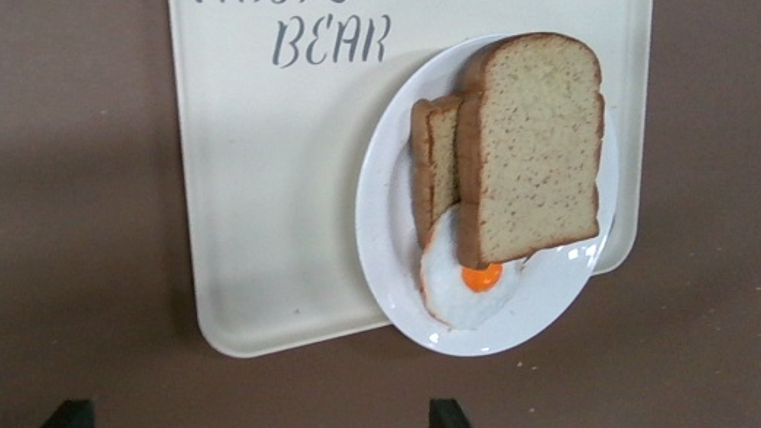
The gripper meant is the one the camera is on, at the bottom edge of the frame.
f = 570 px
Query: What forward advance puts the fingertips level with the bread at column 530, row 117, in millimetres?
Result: Roughly 197 mm ahead of the tips.
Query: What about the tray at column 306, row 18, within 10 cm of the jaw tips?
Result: No.
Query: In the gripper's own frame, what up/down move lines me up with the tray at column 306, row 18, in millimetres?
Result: The gripper should go 155 mm up.
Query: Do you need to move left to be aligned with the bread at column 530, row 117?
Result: No.
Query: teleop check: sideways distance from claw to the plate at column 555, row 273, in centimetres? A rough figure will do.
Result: Just about 20 cm to the right.
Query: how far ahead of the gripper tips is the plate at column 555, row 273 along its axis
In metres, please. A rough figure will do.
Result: About 0.26 m along the axis.
